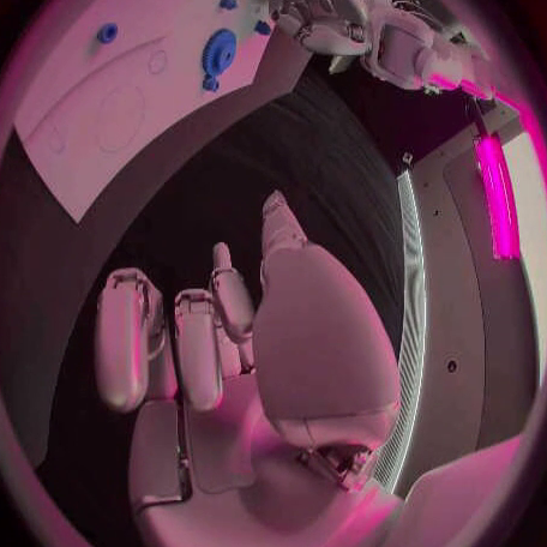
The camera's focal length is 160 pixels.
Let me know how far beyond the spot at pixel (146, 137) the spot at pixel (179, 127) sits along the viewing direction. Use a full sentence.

The range offset of the spot at pixel (179, 127) beyond the spot at pixel (146, 137) is 0.048 meters.

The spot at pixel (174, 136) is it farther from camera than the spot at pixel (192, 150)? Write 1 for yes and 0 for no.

0

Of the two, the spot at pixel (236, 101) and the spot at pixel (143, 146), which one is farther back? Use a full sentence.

In this photo, of the spot at pixel (236, 101) and the spot at pixel (143, 146), the more distant one is the spot at pixel (236, 101).

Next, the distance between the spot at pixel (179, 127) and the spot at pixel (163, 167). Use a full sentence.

The distance of the spot at pixel (179, 127) from the spot at pixel (163, 167) is about 0.062 meters.

